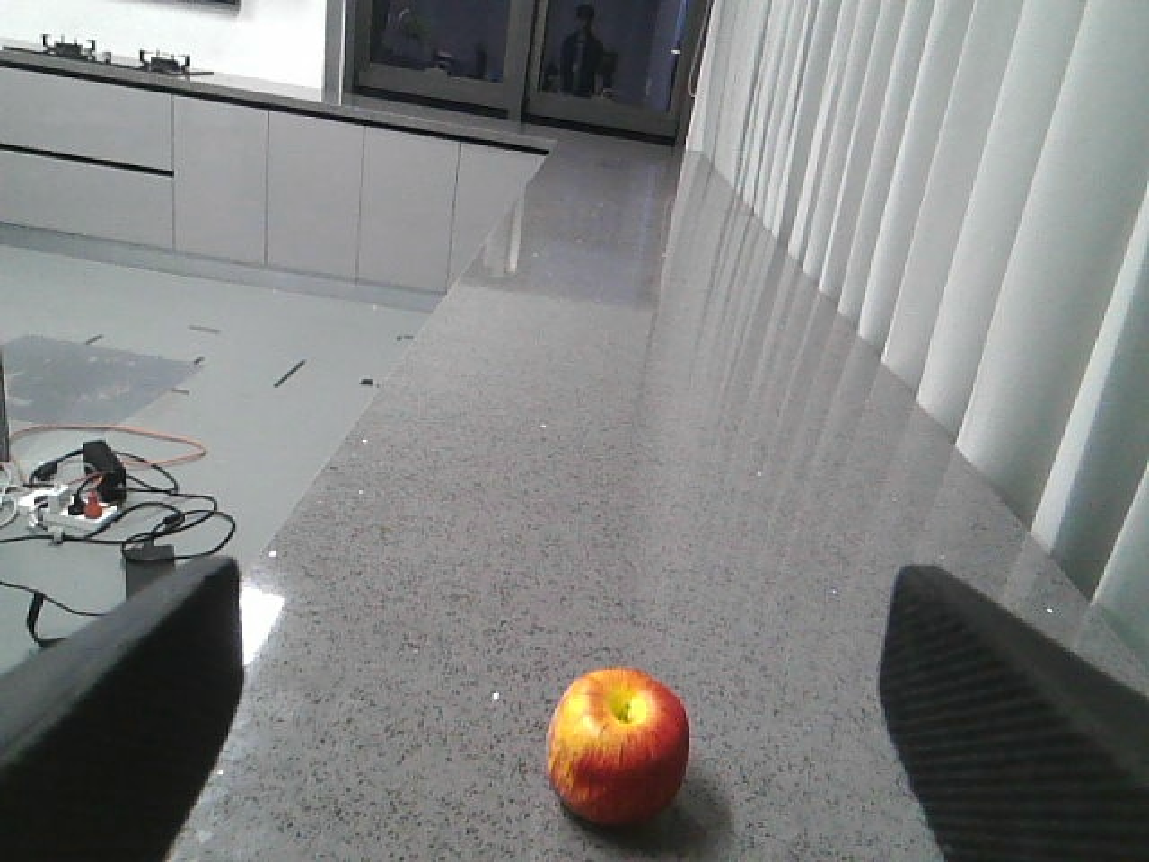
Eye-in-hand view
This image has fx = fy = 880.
Query: Does the apple measure less than 0.11 m from side to side? (yes/no)
Result: yes
